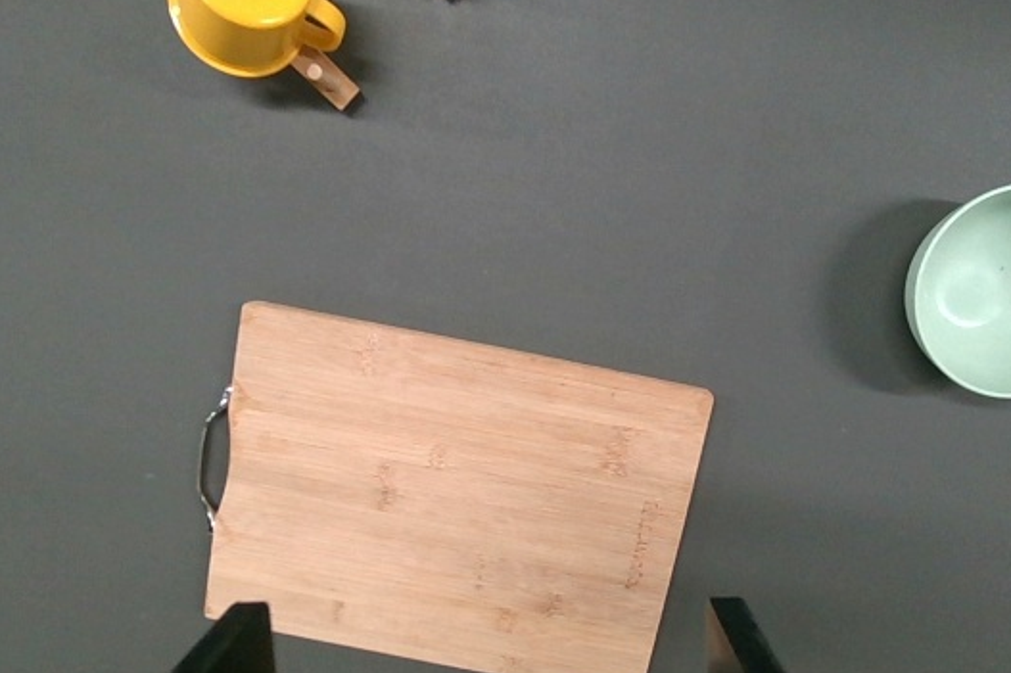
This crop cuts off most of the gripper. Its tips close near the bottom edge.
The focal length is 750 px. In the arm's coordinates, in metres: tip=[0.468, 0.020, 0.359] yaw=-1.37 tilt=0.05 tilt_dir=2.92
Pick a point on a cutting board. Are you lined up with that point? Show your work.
Cutting board: at (442, 501)
Spot straight below the gripper: (535, 385)
Offset right in the image: about -0.070 m
Offset up in the image: about -0.084 m
Image right, in the arm's axes = (cos(yaw), sin(yaw)) = (cos(-1.37), sin(-1.37)) = (0.199, -0.980)
Image up, in the arm's axes = (-sin(yaw), cos(yaw)) = (0.980, 0.199)
Move = offset right * image right + offset up * image up = -0.070 * (0.199, -0.980) + (-0.084) * (0.980, 0.199) = (-0.096, 0.052) m
Target = tip + move = (0.468, 0.020) + (-0.096, 0.052) = (0.372, 0.072) m
Distance to move = sqrt((-0.096)^2 + 0.052^2) = 0.109 m
Lined up (within 0.02 m)? 0.109 >= 0.02, so no
